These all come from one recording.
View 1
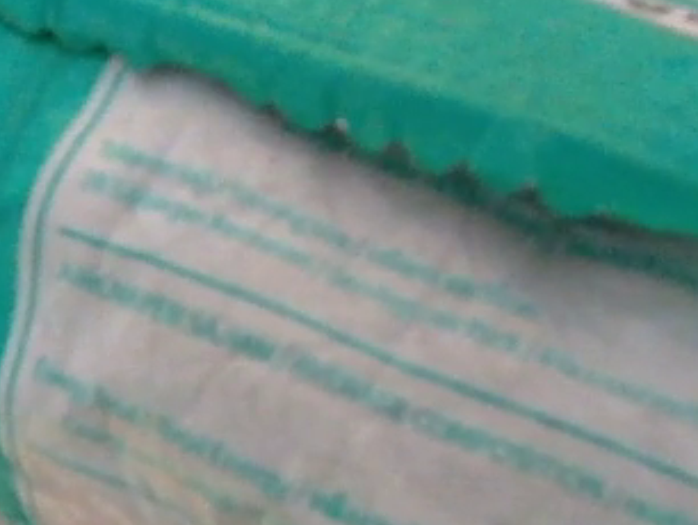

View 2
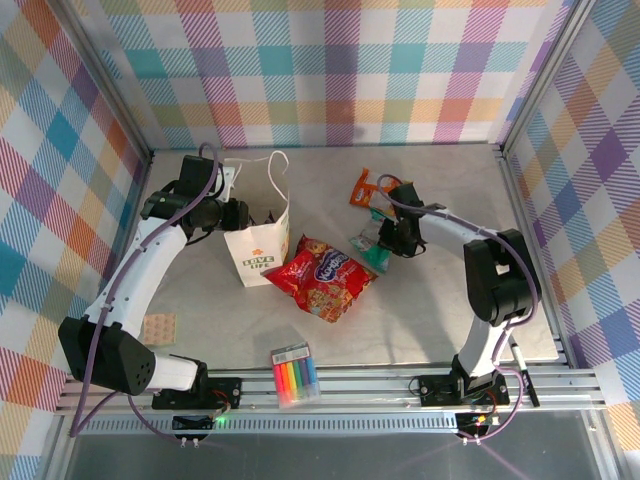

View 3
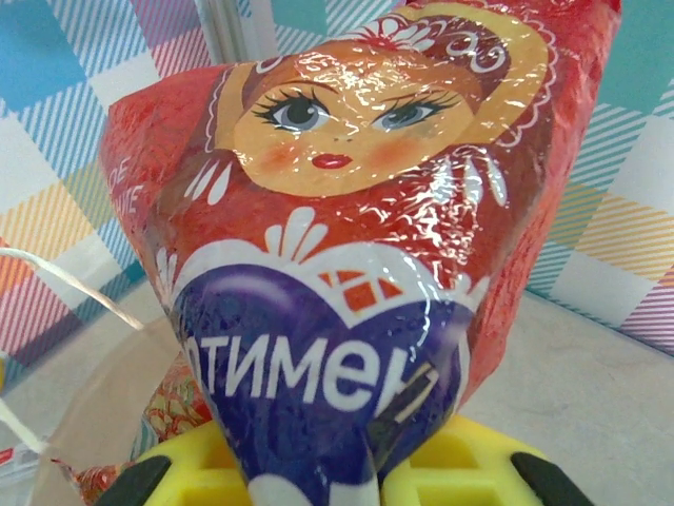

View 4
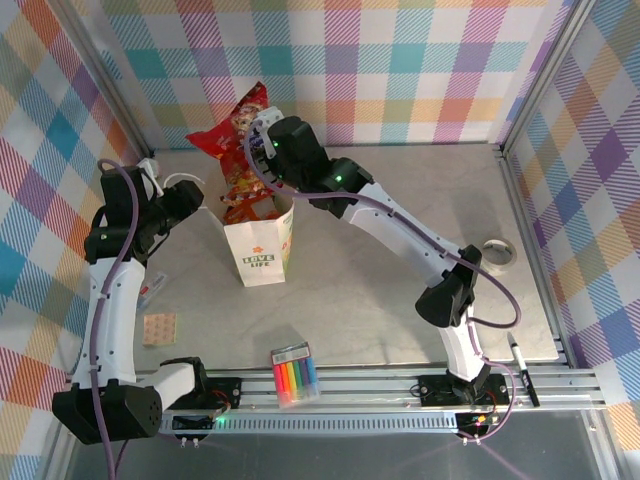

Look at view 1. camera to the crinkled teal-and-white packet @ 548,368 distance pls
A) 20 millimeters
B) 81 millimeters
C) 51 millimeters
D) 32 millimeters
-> C
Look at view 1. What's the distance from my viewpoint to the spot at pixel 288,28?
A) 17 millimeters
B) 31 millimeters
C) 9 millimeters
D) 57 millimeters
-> D
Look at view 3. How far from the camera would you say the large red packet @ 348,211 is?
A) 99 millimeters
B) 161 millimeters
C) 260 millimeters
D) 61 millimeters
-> D
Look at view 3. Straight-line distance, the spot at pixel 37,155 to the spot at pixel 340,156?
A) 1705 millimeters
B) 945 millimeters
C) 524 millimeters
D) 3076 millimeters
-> C
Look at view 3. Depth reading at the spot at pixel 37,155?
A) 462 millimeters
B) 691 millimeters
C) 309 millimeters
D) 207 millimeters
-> A
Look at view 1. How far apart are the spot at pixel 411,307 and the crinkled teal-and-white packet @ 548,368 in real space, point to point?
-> 9 millimeters
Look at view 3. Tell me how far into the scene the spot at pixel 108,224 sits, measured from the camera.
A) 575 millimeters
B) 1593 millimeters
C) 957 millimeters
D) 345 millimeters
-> A
